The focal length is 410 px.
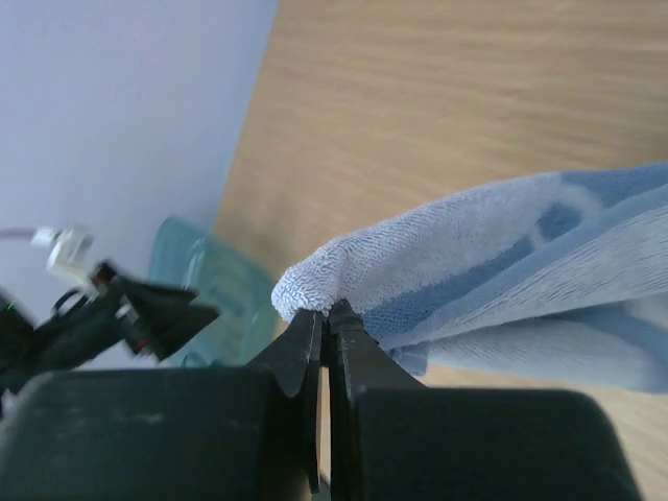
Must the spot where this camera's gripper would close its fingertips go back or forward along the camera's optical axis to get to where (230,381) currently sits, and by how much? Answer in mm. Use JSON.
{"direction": "back", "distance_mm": 109}

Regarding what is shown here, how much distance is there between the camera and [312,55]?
63.0 cm

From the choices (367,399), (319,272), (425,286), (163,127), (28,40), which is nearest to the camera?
(367,399)

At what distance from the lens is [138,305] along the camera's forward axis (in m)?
0.42

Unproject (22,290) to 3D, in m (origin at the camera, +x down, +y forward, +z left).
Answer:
(0.070, 0.694, 0.538)

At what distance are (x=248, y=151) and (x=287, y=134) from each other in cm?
10.8

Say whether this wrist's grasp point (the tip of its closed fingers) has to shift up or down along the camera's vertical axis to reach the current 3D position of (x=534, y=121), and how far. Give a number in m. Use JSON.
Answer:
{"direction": "up", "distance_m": 0.144}

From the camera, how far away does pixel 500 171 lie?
42.1 centimetres

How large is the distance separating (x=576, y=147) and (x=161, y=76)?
639 mm

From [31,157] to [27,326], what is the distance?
14.77 inches

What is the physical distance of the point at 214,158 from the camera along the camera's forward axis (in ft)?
2.68

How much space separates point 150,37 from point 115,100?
11.8 cm

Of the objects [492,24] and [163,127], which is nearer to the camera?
[492,24]

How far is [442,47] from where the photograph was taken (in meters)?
0.47

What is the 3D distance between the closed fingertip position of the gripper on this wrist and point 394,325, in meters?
0.03

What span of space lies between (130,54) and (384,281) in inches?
27.13

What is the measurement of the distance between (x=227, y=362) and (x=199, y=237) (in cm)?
24.7

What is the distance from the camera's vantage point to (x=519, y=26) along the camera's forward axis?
16.30 inches

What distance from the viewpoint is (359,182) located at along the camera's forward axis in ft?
1.81

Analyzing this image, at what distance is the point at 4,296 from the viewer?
0.36 m

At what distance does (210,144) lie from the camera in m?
0.80

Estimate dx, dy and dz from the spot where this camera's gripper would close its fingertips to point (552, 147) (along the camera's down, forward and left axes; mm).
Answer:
(-116, 238, -210)

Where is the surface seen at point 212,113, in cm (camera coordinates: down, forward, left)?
(-26.0, 77.3, 23.4)

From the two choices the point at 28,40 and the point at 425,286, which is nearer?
the point at 425,286

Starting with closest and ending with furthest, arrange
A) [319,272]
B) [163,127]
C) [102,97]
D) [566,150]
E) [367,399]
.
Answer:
[367,399] → [319,272] → [566,150] → [102,97] → [163,127]

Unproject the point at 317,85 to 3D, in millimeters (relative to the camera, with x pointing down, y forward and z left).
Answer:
(-250, 617, 27)
